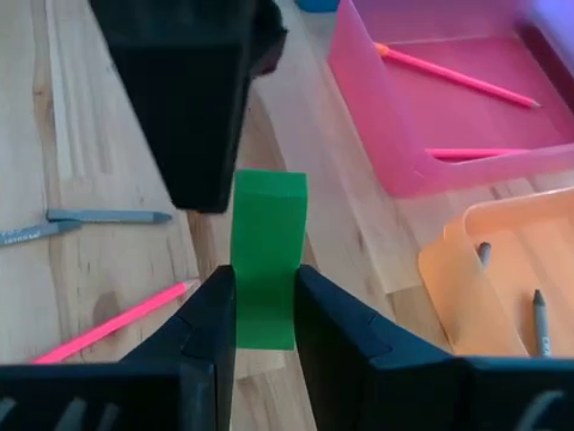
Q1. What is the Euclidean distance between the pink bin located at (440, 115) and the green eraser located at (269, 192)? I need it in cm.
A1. Approximately 34.7 centimetres.

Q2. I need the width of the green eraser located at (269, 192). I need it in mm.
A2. Approximately 18 millimetres.

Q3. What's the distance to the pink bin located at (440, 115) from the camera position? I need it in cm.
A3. Approximately 37.1 centimetres.

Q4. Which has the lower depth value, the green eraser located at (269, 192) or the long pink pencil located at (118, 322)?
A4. The green eraser.

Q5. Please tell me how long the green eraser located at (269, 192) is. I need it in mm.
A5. Approximately 48 millimetres.

